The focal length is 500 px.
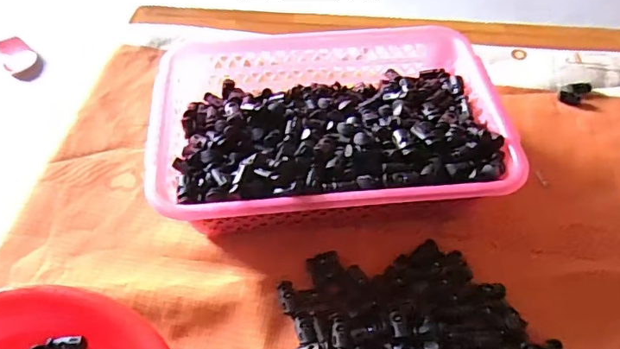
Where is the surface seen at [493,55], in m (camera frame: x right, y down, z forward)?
(0.222, -0.143, 0.607)

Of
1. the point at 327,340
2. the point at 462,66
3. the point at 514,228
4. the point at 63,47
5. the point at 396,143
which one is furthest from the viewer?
the point at 63,47

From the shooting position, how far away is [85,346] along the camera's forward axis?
359mm

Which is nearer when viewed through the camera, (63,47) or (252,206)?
(252,206)

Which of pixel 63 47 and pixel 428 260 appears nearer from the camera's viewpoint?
pixel 428 260

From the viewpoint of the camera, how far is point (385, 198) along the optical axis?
390mm

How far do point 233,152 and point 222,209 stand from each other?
0.246 feet

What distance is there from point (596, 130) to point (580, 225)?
5.42 inches

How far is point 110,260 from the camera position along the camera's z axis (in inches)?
16.95

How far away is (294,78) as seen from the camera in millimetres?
535

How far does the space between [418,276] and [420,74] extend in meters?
0.225

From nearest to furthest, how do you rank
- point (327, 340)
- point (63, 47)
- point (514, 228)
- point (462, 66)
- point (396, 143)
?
point (327, 340), point (396, 143), point (514, 228), point (462, 66), point (63, 47)

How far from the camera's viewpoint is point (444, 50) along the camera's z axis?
52.3cm

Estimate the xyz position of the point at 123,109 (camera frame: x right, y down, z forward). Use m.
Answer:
(-0.205, -0.072, 0.548)

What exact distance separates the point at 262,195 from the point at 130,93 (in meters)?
0.277

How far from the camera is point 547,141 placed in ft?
1.693

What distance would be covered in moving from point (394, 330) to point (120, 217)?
0.885 feet

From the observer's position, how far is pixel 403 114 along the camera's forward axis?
447 mm

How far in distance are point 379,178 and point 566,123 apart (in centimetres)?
26.9

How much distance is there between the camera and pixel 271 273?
421 millimetres

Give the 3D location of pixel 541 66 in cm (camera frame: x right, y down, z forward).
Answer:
(27.3, -12.7, 59.2)

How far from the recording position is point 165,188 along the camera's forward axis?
395mm

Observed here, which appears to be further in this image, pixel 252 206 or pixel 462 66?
pixel 462 66
